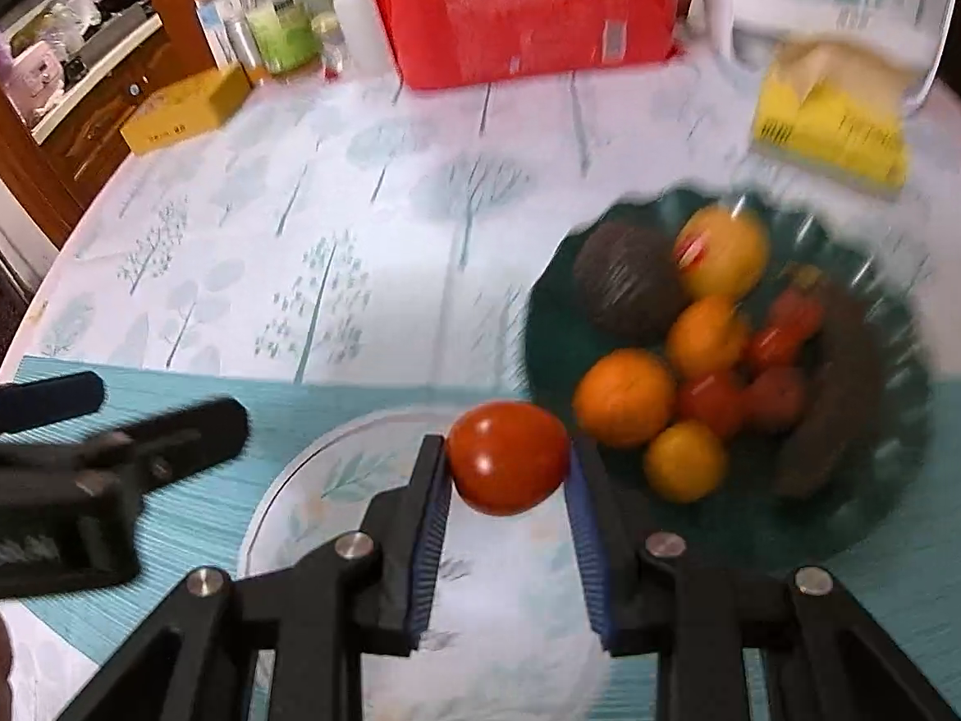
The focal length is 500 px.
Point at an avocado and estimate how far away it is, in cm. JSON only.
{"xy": [624, 280], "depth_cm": 23.6}
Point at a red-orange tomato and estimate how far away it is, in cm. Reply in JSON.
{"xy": [510, 458], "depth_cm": 10.4}
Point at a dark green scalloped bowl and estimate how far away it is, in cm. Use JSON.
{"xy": [908, 411], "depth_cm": 19.6}
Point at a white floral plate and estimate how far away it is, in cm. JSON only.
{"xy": [308, 493], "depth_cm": 24.5}
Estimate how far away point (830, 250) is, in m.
0.267
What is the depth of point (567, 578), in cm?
20.8
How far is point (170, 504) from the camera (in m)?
0.246
